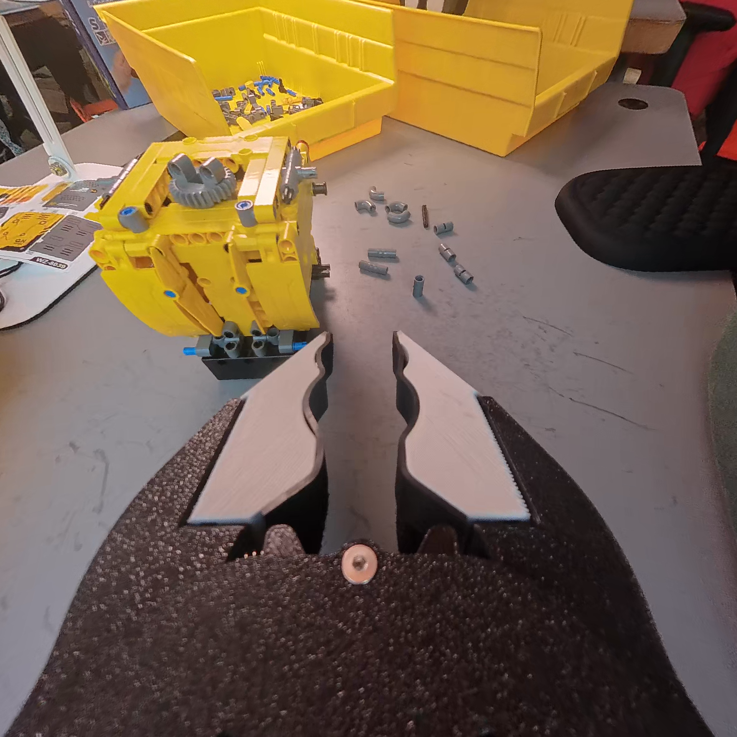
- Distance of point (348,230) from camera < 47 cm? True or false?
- true
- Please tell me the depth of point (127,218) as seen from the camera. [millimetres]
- 127 mm
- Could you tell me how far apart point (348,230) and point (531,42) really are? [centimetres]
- 22.3 cm
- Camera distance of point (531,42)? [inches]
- 10.5 in
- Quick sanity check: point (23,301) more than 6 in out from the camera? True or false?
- true
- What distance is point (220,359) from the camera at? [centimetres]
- 18.5 cm
